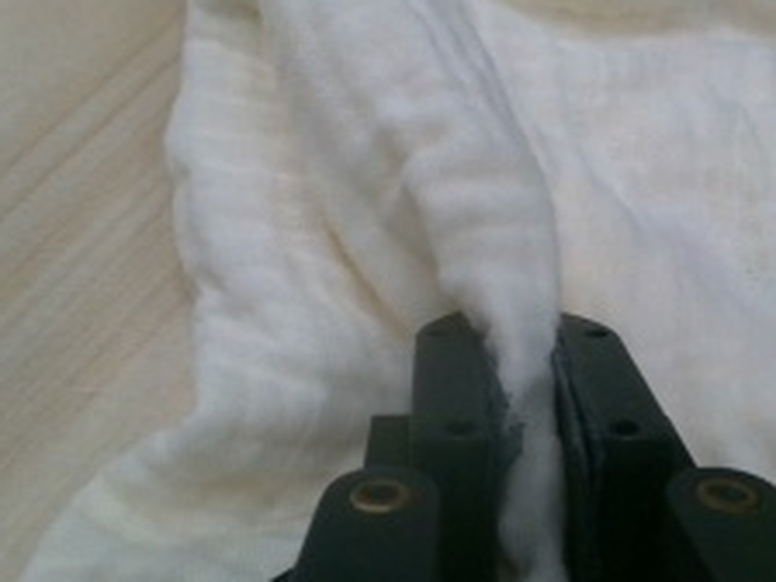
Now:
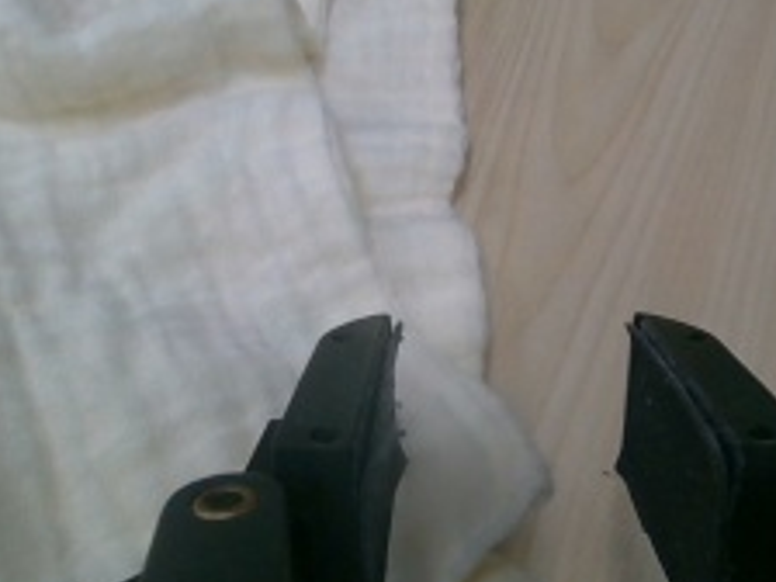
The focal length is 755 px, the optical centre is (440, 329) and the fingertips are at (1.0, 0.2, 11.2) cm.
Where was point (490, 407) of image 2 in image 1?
out of view
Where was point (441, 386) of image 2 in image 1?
out of view
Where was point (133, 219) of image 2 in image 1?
[636, 134]
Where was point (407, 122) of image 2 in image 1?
out of view
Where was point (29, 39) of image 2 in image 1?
out of view
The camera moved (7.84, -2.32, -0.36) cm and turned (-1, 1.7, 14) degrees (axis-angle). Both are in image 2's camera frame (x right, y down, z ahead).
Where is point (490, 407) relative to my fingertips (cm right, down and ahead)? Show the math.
In image 1: out of view, so can't triangulate
Depth by eye ≈ 11.0 cm
Right of the camera = (x - centre x) · depth / focal length = (490 - 440) · 11.0 / 755 = 0.7 cm
Down from the camera = (y - centre y) · depth / focal length = (407 - 329) · 11.0 / 755 = 1.1 cm
From the fingertips = (right, down, depth) - fingertips = (0.7, 1.1, 11.0) - (1.0, 0.2, 11.2) = (-0.3, 0.9, -0.2) cm
Between the fingers? yes
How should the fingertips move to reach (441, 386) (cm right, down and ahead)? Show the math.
In image 1: out of view, so can't triangulate
Depth by eye ≈ 11.1 cm
Right of the camera = (x - centre x) · depth / focal length = (441 - 440) · 11.1 / 755 = 0.0 cm
Down from the camera = (y - centre y) · depth / focal length = (386 - 329) · 11.1 / 755 = 0.8 cm
From the fingertips = (right, down, depth) - fingertips = (0.0, 0.8, 11.1) - (1.0, 0.2, 11.2) = (-1.0, 0.6, -0.1) cm
Between the fingers? yes
